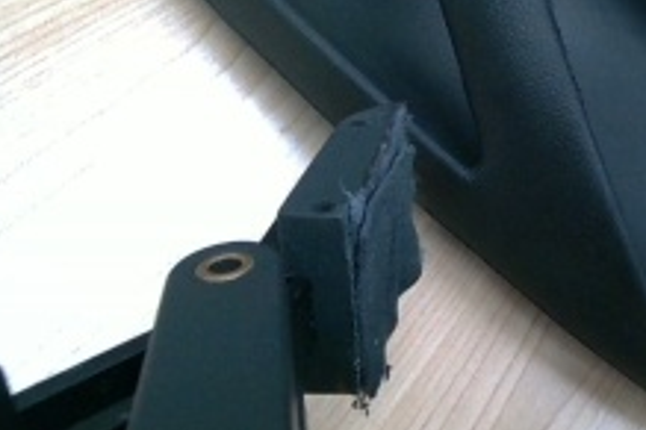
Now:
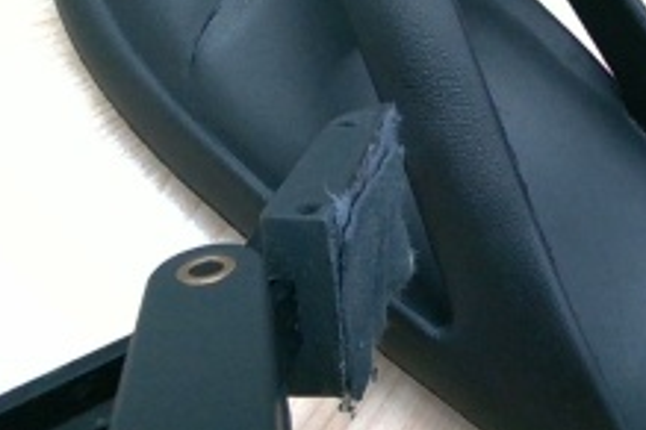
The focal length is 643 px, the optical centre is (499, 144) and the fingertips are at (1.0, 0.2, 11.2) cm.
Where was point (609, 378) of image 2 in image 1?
[634, 235]
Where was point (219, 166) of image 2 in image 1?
[263, 2]
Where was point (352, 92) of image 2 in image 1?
out of view
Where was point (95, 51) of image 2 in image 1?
out of view
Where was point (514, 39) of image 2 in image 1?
out of view
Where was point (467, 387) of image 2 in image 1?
[494, 230]
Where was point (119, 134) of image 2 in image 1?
out of view
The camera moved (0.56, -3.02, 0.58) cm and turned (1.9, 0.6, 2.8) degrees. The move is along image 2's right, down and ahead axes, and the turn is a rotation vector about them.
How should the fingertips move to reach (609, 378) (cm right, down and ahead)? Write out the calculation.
Same point in image 1: (634, 235)
Lens distortion: small
Without the rotation = (634, 235) rotated by (-1.9, -0.6, -2.8) degrees = (632, 250)
Parallax in y = 250 - 378 = -128 px
Pixels from centre = 250 - 144 = 106 px
Depth = (focal length * move down - pixels from centre * move ahead) / parallax = (643 * (-3.02) - 106 * 0.58) / (-128) = (-1941.86 - 61.48) / (-128) = -2003.34 / (-128) = 15.7 cm
Right of the camera = (x - centre x) * depth / focal length = (609 - 499) * 15.7 / 643 = 2.7 cm
Down from the camera = (y - centre y) * depth / focal length = (378 - 144) * 15.7 / 643 = 5.7 cm
Offset = (right, down, depth) - fingertips = (2.7, 5.7, 15.7) - (1.0, 0.2, 11.2) = (1.7, 5.5, 4.5) cm
Between the fingers? no
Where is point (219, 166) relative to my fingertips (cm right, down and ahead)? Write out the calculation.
Same point in image 1: (263, 2)
Lens distortion: small
Without the rotation = (263, 2) rotated by (-1.9, -0.6, -2.8) degrees = (251, 35)
Parallax in y = 35 - 166 = -131 px
Pixels from centre = 35 - 144 = -109 px
Depth = (focal length * move down - pixels from centre * move ahead) / parallax = (643 * (-3.02) - (-109) * 0.58) / (-131) = (-1941.86 - (-63.22)) / (-131) = -1878.64 / (-131) = 14.3 cm
Right of the camera = (x - centre x) * depth / focal length = (219 - 499) * 14.3 / 643 = -6.2 cm
Down from the camera = (y - centre y) * depth / focal length = (166 - 144) * 14.3 / 643 = 0.5 cm
Offset = (right, down, depth) - fingertips = (-6.2, 0.5, 14.3) - (1.0, 0.2, 11.2) = (-7.2, 0.3, 3.1) cm
Between the fingers? no
